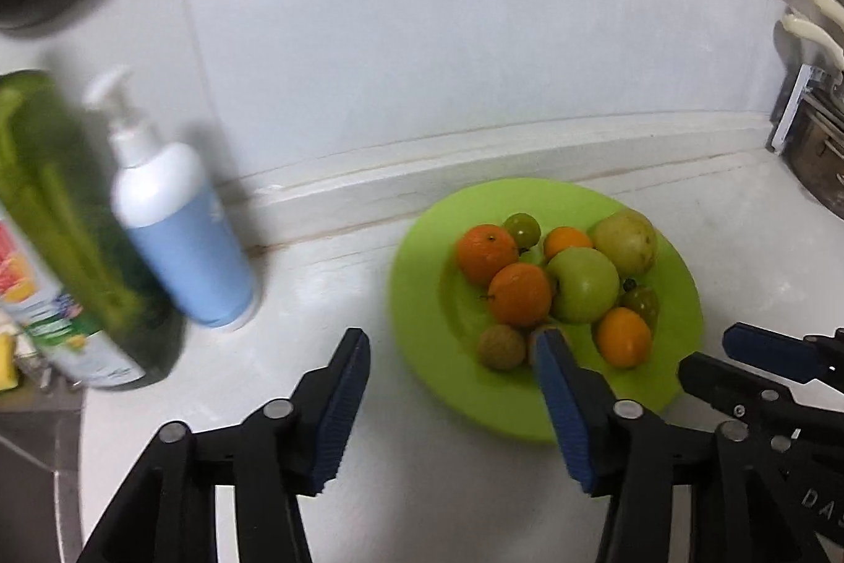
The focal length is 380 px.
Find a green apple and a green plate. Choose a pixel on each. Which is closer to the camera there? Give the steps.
Green apple: pixel (585, 276), depth ≈ 21.3 cm
Green plate: pixel (441, 315), depth ≈ 23.5 cm
Depths: 21.3 < 23.5
Answer: green apple
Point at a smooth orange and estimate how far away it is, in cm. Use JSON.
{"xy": [623, 338], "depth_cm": 20.3}
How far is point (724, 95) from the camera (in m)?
0.367
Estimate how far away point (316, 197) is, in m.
0.277
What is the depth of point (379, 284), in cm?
26.8
